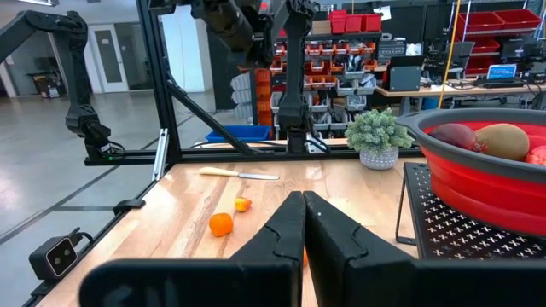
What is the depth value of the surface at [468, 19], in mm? 4040 millimetres
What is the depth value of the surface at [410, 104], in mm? 2605 millimetres
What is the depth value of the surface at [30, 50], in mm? 4926 millimetres
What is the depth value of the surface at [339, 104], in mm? 2350 millimetres
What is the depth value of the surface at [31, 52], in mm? 4935 millimetres
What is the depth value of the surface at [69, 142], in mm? 3948 millimetres
